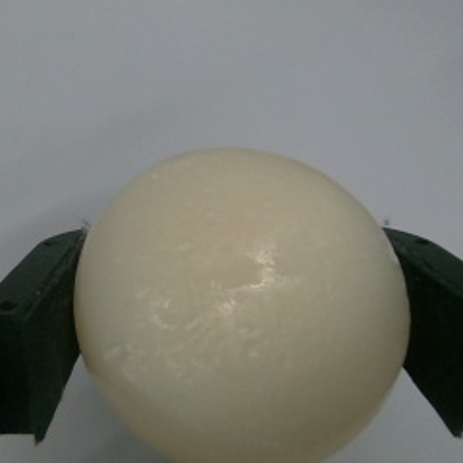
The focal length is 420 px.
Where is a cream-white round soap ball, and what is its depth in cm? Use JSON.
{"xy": [242, 303], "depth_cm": 6.9}
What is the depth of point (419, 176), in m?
0.183
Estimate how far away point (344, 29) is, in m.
0.231
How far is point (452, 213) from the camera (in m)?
0.175
